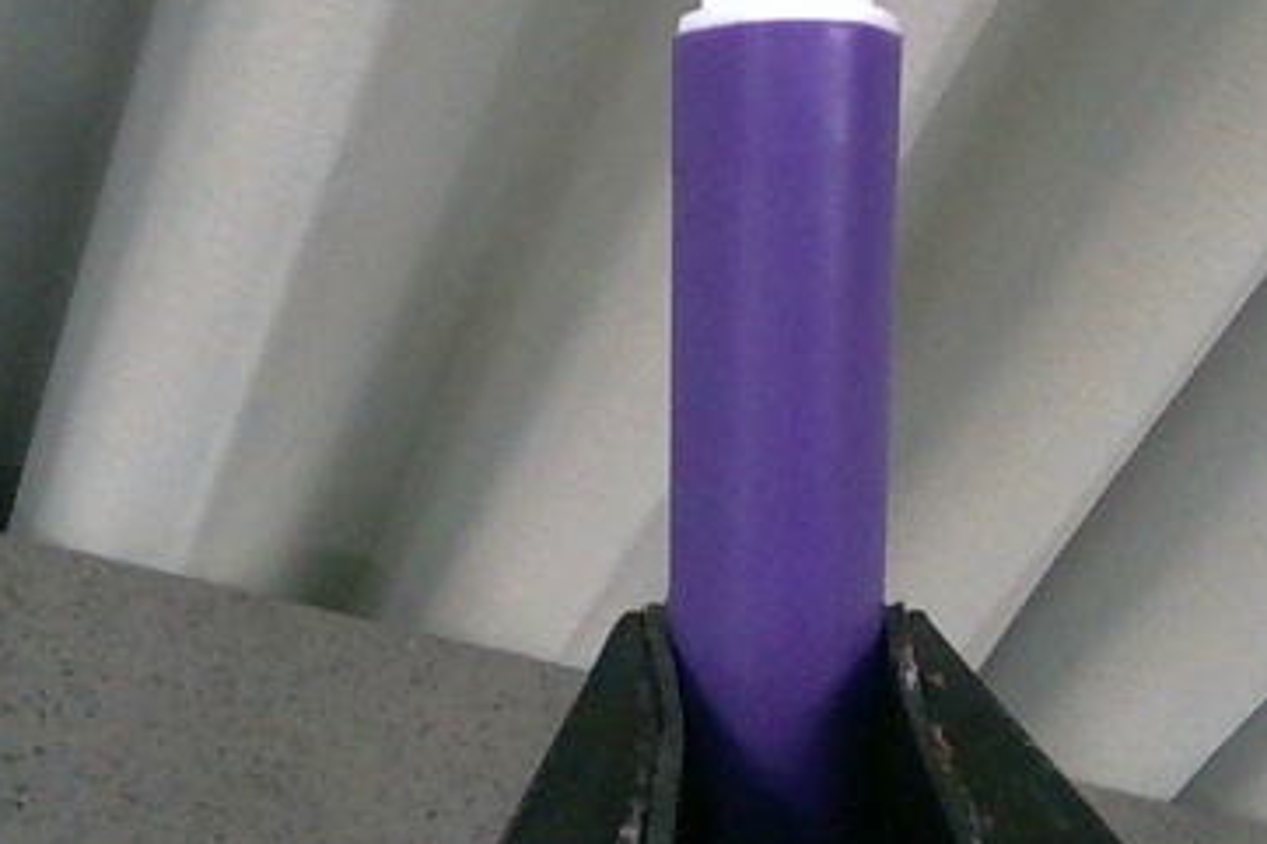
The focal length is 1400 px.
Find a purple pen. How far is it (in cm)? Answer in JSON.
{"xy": [785, 64], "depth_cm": 8.8}
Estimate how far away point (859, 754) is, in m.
0.089
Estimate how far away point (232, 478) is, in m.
0.412
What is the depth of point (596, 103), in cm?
41.9
